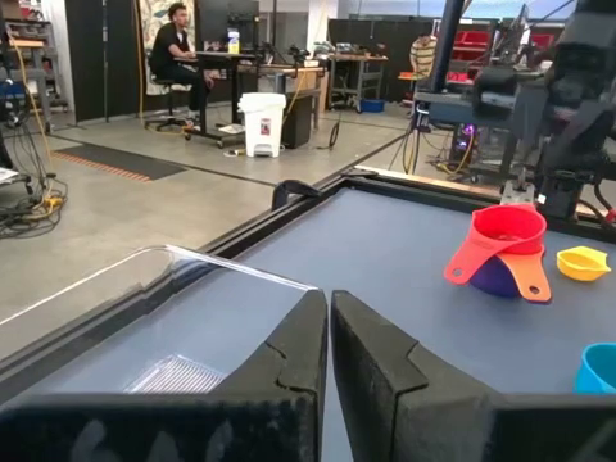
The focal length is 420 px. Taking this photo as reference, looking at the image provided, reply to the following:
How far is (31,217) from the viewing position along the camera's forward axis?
2.552 meters

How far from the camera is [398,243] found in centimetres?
60.3

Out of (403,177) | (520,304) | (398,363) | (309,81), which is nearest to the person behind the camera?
(398,363)

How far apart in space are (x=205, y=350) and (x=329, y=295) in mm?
151

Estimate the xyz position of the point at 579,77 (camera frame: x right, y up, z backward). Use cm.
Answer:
(26.9, 15.2, -42.2)

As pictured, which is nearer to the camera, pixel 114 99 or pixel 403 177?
pixel 403 177

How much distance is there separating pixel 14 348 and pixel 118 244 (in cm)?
220.5

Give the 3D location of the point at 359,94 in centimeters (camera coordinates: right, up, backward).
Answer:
(72.6, 193.3, -592.2)

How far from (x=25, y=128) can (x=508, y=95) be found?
13.549 feet

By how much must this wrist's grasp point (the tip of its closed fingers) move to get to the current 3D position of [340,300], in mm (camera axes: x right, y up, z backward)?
(2, 4, 12)

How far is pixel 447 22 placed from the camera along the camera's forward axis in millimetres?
1133

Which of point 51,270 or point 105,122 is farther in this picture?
point 105,122

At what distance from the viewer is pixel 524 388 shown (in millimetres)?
354

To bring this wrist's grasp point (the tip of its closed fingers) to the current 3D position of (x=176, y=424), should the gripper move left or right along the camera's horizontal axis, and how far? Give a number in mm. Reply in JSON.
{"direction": "left", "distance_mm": 17}

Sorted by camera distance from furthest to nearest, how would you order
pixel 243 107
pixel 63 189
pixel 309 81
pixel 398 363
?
pixel 309 81 > pixel 243 107 > pixel 63 189 > pixel 398 363

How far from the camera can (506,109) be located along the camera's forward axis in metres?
0.485

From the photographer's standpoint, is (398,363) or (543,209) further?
(543,209)

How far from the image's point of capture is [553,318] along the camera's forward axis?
0.455m

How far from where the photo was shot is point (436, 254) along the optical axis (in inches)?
22.71

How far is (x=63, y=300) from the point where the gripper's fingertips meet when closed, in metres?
0.259

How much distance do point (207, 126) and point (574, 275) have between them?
15.701 feet

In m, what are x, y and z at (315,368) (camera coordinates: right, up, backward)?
(0.001, -0.022, -0.065)

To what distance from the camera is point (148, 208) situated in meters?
2.821

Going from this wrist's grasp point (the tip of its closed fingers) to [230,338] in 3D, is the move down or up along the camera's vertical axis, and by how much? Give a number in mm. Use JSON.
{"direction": "down", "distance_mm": 78}

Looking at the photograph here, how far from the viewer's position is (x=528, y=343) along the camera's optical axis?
411mm

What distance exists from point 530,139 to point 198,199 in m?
2.803

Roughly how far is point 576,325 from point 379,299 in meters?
0.207
